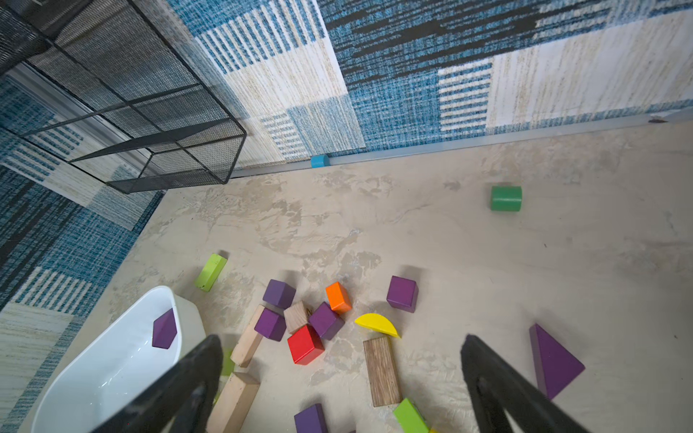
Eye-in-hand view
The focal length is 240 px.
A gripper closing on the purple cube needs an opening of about 1.3 inches.
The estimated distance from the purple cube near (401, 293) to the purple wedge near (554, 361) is 5.6 inches.
